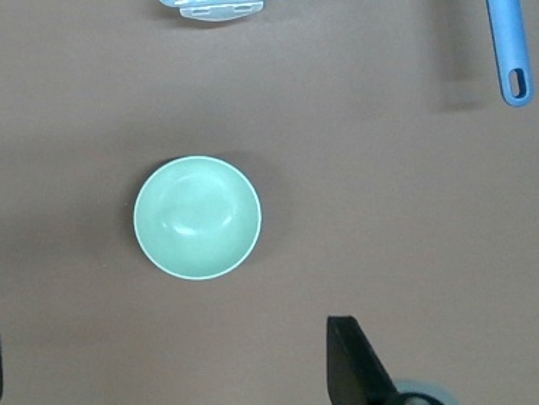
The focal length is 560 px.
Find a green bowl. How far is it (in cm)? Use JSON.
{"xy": [199, 206], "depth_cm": 63.2}
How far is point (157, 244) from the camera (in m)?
0.625
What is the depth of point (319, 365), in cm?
65.9
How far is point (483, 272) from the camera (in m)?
0.647
